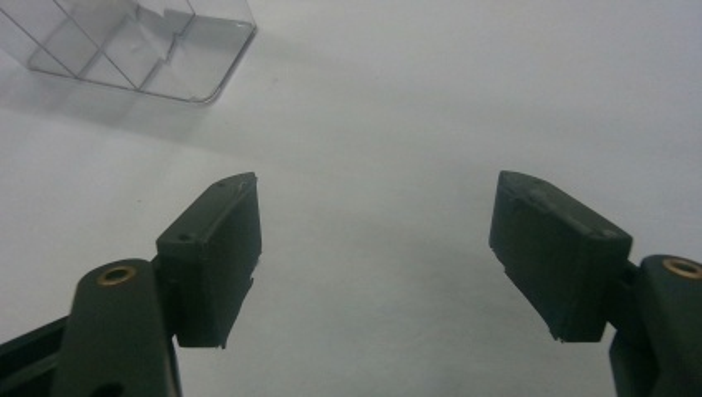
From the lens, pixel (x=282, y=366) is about 119 millimeters away.
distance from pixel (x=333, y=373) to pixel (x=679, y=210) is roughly 132 millimeters
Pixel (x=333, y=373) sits 116 millimeters from the camera.
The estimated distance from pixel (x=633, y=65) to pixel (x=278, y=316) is 181 millimeters.
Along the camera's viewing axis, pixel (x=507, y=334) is 115 millimeters out.
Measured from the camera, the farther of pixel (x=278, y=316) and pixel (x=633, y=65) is pixel (x=633, y=65).
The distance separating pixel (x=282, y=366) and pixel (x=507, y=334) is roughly 74 millimeters.
